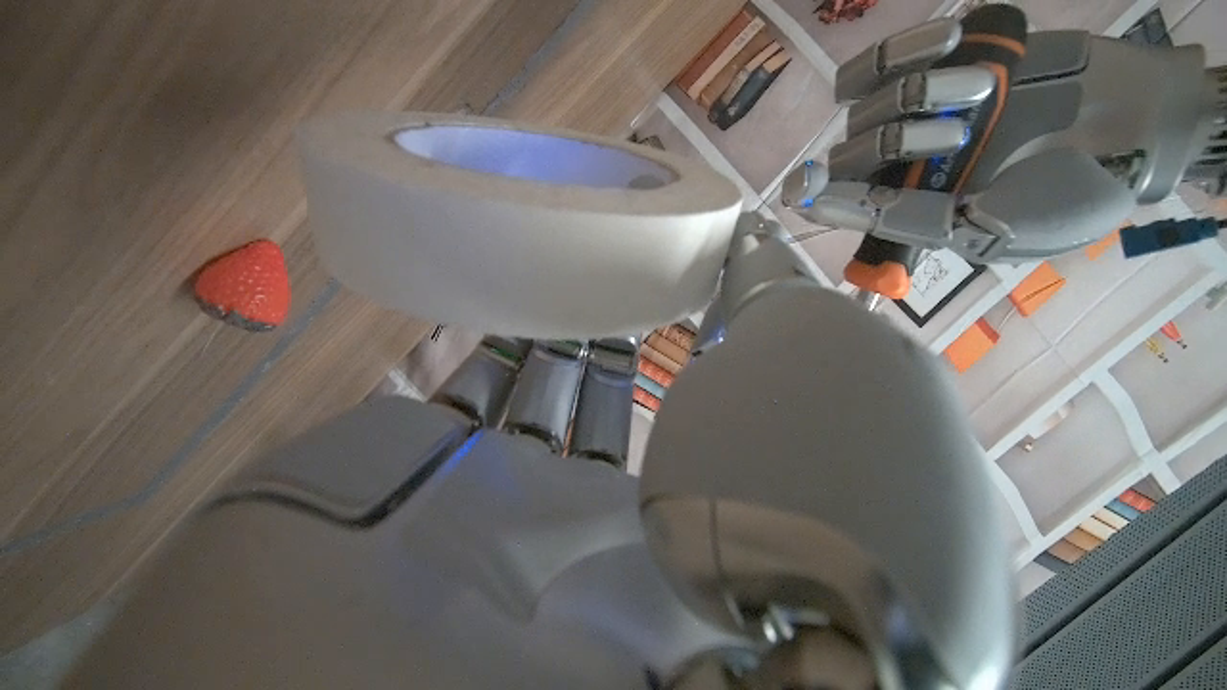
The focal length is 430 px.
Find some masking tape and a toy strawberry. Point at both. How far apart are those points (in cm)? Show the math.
Masking tape: pixel (520, 213), depth ≈ 7.4 cm
Toy strawberry: pixel (242, 286), depth ≈ 23.4 cm
Difference across the image ≈ 19.1 cm
Depth difference = 23.4 − 7.4 = 16.0 cm
Total distance = √(difference across the image² + depth difference²) = √(19.1² + 16.0²) = 24.9 cm
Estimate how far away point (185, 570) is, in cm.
4.9
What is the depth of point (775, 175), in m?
0.56
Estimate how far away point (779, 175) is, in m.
0.56
